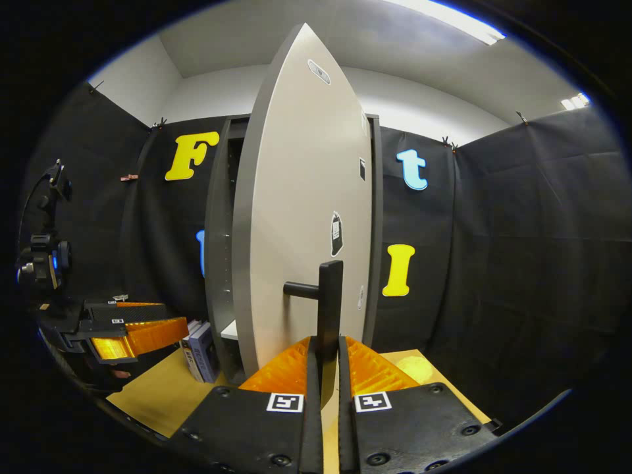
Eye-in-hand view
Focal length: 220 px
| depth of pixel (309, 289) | 13 centimetres |
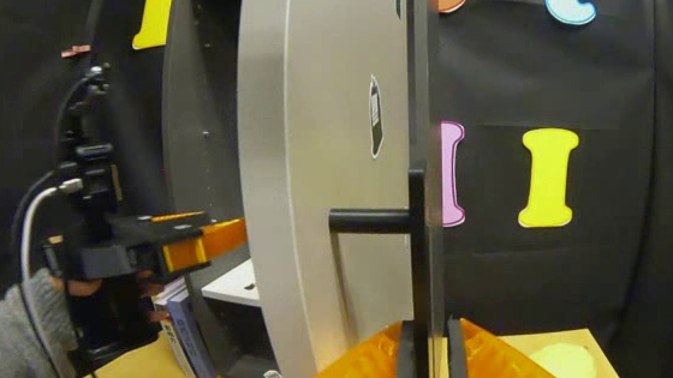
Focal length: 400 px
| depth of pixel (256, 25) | 10 centimetres |
